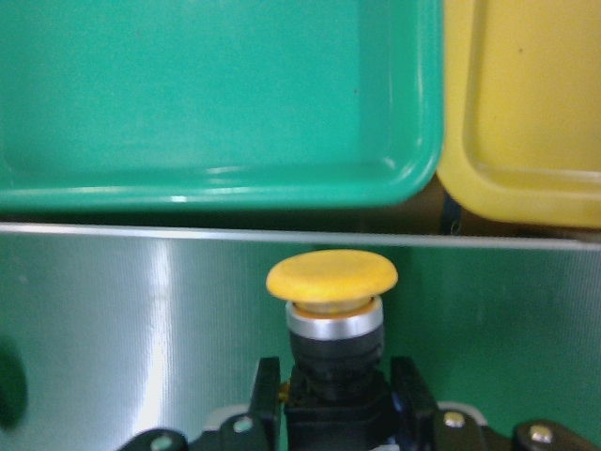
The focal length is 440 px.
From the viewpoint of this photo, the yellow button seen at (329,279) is 13.1 cm away.
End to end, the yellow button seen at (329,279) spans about 4.1 cm.
